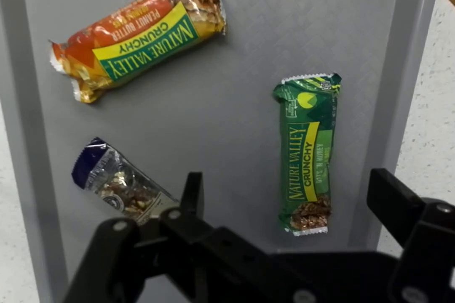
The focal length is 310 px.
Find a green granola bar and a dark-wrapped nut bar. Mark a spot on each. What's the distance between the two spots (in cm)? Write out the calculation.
Green granola bar: at (307, 155), depth: about 23.5 cm
Dark-wrapped nut bar: at (124, 181), depth: about 24.5 cm
Gap in the image plane: about 14.5 cm
Depth gap = 24.5 - 23.5 = 1.0 cm
Total distance = sqrt(gap in the image plane^2 + depth gap^2) = sqrt(14.5^2 + 1.0^2) = 14.5 cm
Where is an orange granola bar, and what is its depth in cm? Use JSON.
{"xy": [140, 44], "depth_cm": 20.2}
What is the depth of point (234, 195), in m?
0.272
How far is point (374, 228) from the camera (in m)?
0.280
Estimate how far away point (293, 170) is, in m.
0.241
